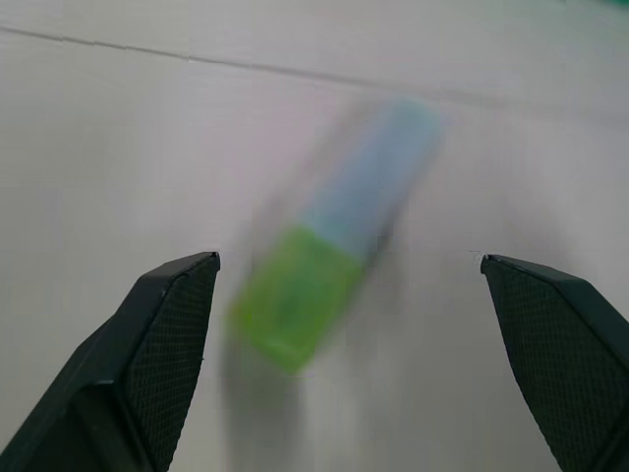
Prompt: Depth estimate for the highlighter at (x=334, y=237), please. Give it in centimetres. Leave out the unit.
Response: 13.7

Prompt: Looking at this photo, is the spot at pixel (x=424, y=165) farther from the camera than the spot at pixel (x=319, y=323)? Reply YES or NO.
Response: YES

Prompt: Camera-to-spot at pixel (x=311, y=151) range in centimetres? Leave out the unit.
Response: 15.7

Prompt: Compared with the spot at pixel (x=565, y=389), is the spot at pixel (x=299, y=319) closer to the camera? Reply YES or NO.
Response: NO

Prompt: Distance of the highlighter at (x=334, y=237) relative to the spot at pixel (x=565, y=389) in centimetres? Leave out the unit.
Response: 8.2

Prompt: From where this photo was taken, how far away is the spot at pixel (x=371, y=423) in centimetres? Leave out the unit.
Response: 11.0

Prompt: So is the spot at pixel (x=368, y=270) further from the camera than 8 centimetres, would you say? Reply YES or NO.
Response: YES

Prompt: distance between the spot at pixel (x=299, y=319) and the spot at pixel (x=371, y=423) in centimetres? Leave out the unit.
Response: 3.6

